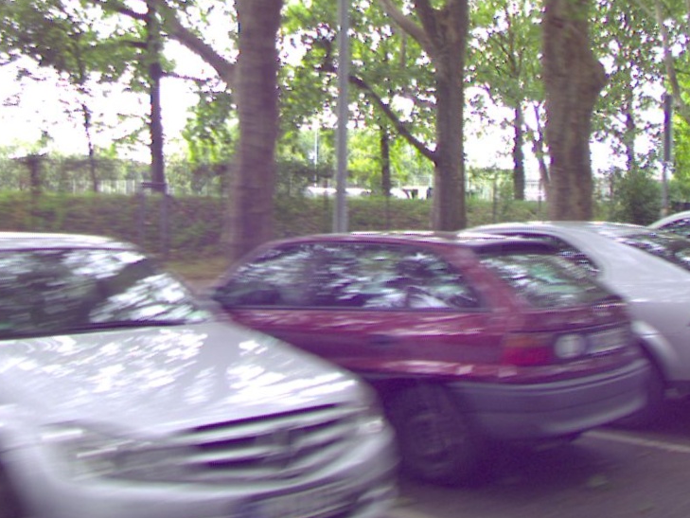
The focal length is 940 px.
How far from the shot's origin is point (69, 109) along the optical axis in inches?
1031

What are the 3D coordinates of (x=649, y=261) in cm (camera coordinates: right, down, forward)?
(215, 1, 718)

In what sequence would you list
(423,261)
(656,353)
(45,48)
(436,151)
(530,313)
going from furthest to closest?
(45,48), (436,151), (656,353), (423,261), (530,313)

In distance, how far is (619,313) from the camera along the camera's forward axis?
18.8 ft

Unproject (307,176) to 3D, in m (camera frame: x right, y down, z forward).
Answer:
(-0.94, -1.91, 22.55)

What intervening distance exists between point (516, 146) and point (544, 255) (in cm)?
3942

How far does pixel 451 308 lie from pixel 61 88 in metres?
23.9

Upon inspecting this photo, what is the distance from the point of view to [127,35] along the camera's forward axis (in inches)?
1240

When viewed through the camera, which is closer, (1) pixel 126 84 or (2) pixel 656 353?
(2) pixel 656 353

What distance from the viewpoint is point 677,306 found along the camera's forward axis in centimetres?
694

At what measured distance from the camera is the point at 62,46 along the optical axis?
27172 mm

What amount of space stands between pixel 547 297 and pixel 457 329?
1.70ft

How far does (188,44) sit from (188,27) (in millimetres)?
365

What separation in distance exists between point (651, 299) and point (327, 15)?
19.8 meters

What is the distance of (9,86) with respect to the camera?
2614 cm

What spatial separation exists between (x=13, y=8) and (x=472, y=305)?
22913 mm

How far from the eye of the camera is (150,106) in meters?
32.1

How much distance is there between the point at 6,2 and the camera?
82.6 feet

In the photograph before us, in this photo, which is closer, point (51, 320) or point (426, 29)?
point (51, 320)

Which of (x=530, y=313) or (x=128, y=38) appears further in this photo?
(x=128, y=38)

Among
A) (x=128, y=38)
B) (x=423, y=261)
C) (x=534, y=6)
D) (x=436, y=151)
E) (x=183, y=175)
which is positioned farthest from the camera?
(x=128, y=38)

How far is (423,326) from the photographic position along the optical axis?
5.51 m

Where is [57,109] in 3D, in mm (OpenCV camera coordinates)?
(-8488, -4241, 26691)
